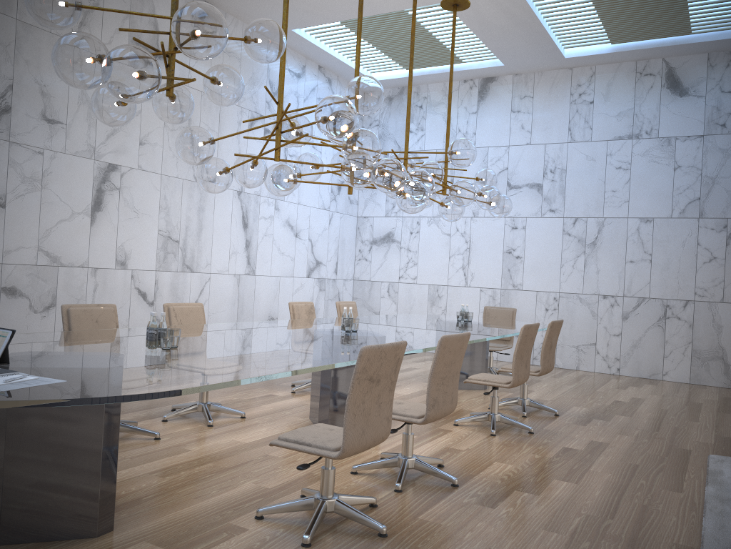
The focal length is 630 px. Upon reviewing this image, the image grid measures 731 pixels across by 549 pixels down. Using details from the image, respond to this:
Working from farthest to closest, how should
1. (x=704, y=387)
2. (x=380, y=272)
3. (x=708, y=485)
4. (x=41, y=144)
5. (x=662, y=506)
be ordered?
(x=380, y=272)
(x=704, y=387)
(x=41, y=144)
(x=708, y=485)
(x=662, y=506)

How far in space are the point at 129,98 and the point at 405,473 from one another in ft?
9.07

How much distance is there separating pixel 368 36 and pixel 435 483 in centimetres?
774

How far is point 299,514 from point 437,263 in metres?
8.46

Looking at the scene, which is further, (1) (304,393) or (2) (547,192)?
(2) (547,192)

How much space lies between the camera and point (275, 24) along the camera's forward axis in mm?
4104

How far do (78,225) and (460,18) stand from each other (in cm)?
572

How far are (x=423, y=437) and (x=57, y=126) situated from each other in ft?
16.8

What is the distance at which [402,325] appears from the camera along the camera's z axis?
6.74 metres

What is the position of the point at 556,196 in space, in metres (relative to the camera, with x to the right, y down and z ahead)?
(3.20, -1.31, 10.62)

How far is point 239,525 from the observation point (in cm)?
331

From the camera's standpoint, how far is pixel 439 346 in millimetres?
3964

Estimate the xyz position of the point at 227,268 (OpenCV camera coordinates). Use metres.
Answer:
(-2.04, -0.09, 9.37)

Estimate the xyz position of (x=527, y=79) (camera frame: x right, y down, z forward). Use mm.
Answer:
(2802, -3357, 10923)

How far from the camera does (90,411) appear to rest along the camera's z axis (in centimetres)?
304

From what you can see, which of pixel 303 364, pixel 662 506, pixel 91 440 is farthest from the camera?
pixel 662 506

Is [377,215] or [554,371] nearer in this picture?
[554,371]

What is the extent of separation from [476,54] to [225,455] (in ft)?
27.0

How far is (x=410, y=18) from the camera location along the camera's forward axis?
9.22m

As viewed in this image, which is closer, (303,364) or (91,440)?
(91,440)

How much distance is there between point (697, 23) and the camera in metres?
9.20

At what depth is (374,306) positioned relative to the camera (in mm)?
12288

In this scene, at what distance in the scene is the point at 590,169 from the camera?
10357 millimetres
